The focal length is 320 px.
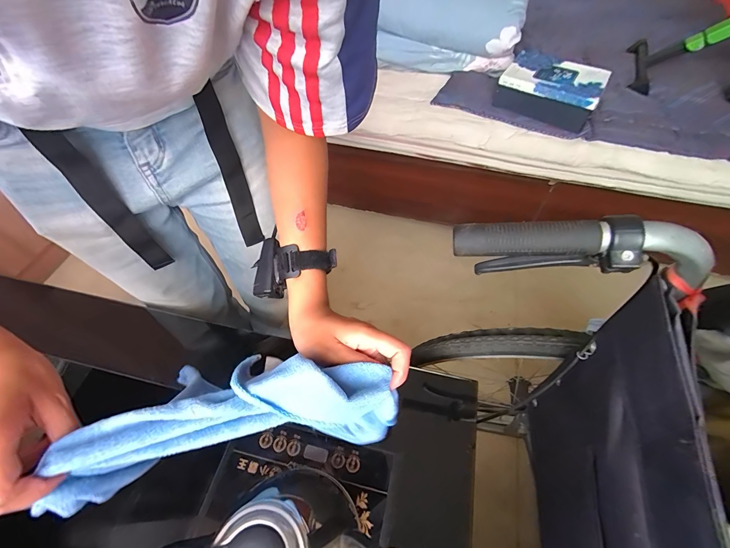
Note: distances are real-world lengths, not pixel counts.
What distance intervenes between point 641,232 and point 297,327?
29.1cm

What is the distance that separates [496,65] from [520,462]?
3.869 feet

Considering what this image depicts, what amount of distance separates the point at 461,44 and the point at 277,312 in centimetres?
104.3

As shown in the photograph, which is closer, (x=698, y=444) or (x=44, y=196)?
(x=698, y=444)

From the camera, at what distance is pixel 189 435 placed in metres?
0.27

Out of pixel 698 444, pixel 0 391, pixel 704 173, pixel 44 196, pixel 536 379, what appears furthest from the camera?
pixel 704 173

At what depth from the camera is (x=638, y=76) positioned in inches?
44.10

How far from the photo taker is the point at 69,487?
247 mm

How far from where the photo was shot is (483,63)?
1.05m

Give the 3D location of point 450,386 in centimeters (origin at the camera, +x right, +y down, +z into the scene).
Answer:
(18.3, 24.1, 68.5)

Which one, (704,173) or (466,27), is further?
(466,27)

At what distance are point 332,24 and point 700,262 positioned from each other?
0.30 m

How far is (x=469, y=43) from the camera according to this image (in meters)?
1.04

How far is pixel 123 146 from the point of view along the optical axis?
38.7 centimetres

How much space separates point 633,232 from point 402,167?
1.09 metres

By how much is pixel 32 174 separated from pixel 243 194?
22.5 cm

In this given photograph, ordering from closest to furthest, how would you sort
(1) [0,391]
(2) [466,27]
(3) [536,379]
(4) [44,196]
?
(1) [0,391] < (4) [44,196] < (3) [536,379] < (2) [466,27]

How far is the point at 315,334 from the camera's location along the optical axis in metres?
0.31

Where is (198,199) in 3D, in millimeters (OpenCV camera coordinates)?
(-249, -111, 478)

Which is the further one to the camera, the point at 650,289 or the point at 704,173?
the point at 704,173

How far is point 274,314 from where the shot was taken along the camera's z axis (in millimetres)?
689

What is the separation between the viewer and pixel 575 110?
0.87 m

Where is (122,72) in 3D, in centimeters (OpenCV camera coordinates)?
(-14.8, -12.2, 19.5)
